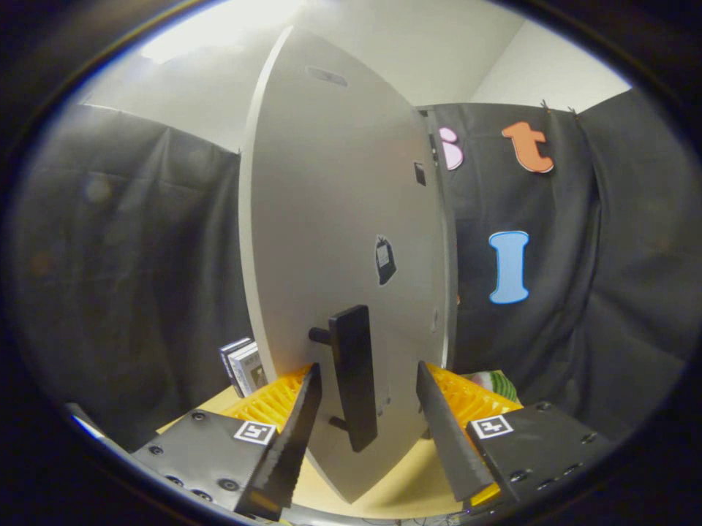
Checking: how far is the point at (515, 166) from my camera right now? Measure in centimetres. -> Close to 72.5 cm.
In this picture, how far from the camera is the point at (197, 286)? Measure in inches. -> It's about 33.5 in away.
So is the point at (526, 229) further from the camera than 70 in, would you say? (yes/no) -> No.
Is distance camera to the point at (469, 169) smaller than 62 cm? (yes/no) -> No.
